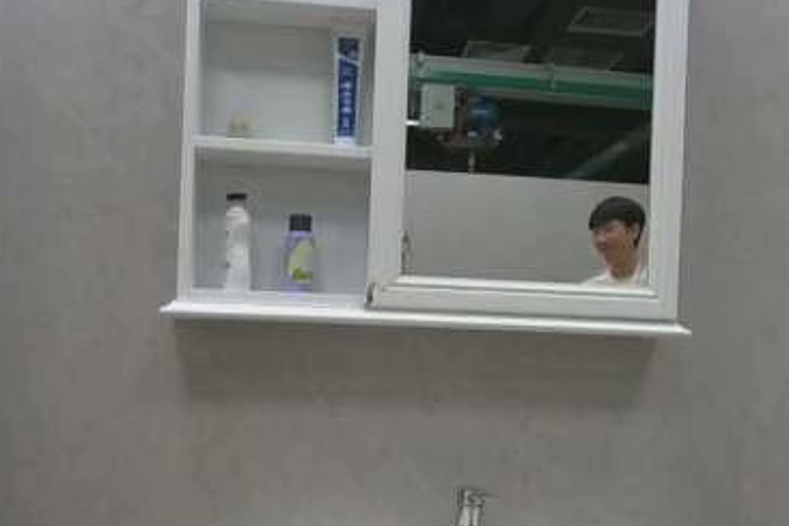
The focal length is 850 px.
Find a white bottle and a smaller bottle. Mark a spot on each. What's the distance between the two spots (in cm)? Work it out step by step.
White bottle: pixel (238, 218), depth ~ 124.9 cm
Smaller bottle: pixel (300, 244), depth ~ 125.9 cm
Offset across the image ~ 9.8 cm
Depth offset = 125.9 - 124.9 = 1.0 cm
Total distance = sqrt(offset across the image**2 + depth offset**2) = sqrt(9.8**2 + 1.0**2) = 9.9 cm
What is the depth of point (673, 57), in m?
1.28
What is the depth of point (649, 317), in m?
1.29
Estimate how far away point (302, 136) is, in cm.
131.2
